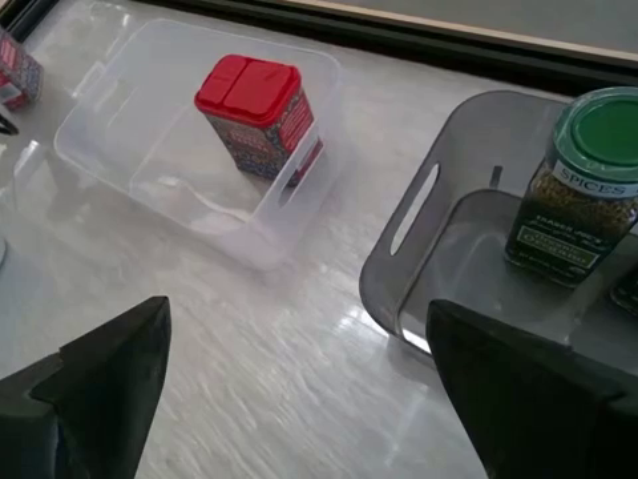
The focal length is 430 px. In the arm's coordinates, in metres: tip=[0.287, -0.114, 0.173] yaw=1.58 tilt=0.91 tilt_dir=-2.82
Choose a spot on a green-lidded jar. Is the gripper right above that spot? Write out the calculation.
Green-lidded jar: pixel (610, 161)
Going straight down, the gripper lands at: (385, 404)
Offset right in the picture: about 0.105 m
Offset up in the picture: about 0.067 m
Picture right, in the arm's axes = (cos(yaw), sin(yaw)) = (cos(1.58), sin(1.58)) = (-0.009, 1.000)
Picture up, in the arm's axes = (-sin(yaw), cos(yaw)) = (-1.000, -0.009)
Move = offset right * picture right + offset up * picture up = 0.105 * (-0.009, 1.000) + 0.067 * (-1.000, -0.009) = (-0.068, 0.104) m
Target = tip + move = (0.287, -0.114) + (-0.068, 0.104) = (0.219, -0.010) m
Length of the move = sqrt((-0.068)^2 + 0.104^2) = 0.124 m
Lined up (within 0.02 m)? 0.124 >= 0.02, so no
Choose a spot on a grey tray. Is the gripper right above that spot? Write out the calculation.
Grey tray: pixel (445, 265)
Going straight down, the gripper lands at: (385, 404)
Offset right in the picture: about 0.049 m
Offset up in the picture: about 0.082 m
Picture right, in the arm's axes = (cos(yaw), sin(yaw)) = (cos(1.58), sin(1.58)) = (-0.009, 1.000)
Picture up, in the arm's axes = (-sin(yaw), cos(yaw)) = (-1.000, -0.009)
Move = offset right * picture right + offset up * picture up = 0.049 * (-0.009, 1.000) + 0.082 * (-1.000, -0.009) = (-0.082, 0.048) m
Target = tip + move = (0.287, -0.114) + (-0.082, 0.048) = (0.205, -0.066) m
Length of the move = sqrt((-0.082)^2 + 0.048^2) = 0.095 m
Lined up (within 0.02 m)? 0.095 >= 0.02, so no
